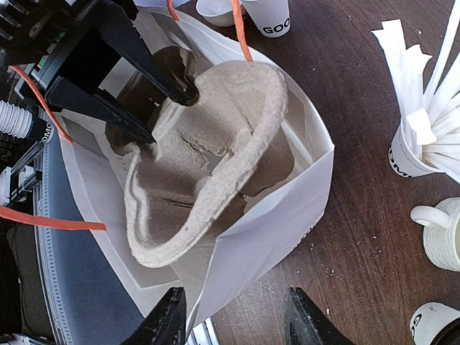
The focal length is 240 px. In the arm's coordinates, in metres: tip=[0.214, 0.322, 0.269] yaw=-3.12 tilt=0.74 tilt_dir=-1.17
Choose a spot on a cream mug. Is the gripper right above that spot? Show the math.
Cream mug: pixel (440, 219)
Going straight down, the gripper lands at: (296, 252)
Gap right in the image ≈ 0.184 m
Gap up in the image ≈ 0.023 m
Image right, in the arm's axes = (cos(yaw), sin(yaw)) = (cos(-3.12), sin(-3.12)) = (-1.000, -0.022)
Image up, in the arm's axes = (-sin(yaw), cos(yaw)) = (0.022, -1.000)
Move = gap right · image right + gap up · image up = 0.184 · (-1.000, -0.022) + 0.023 · (0.022, -1.000) = (-0.183, -0.027) m
Target = tip + move = (0.214, 0.322) + (-0.183, -0.027) = (0.031, 0.295) m
Distance to move = √((-0.183)² + (-0.027)²) = 0.185 m
Lined up (within 0.02 m)? 0.185 ≥ 0.02, so no
